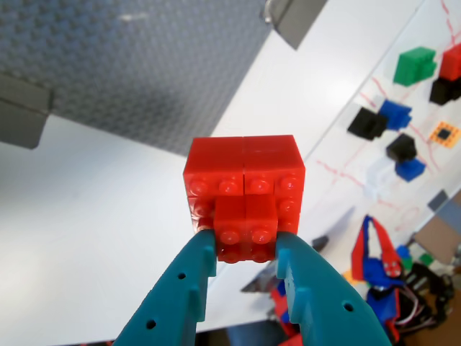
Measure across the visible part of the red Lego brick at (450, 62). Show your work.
Actual span ≈ 3.2 cm
Edges: (450, 50), (450, 80)
Apparent span = 80 - 50 = 30 px
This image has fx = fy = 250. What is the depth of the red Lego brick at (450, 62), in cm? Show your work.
Depth = focal length · actual span / apparent span = 250 · 3.2 / 30 = 26.7 cm
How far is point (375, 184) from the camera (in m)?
0.344
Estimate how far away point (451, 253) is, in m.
0.533
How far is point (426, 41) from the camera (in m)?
0.254
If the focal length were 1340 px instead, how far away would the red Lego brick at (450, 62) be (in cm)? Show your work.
Depth = focal length · actual span / apparent span = 1340 · 3.2 / 30 = 142.9 cm
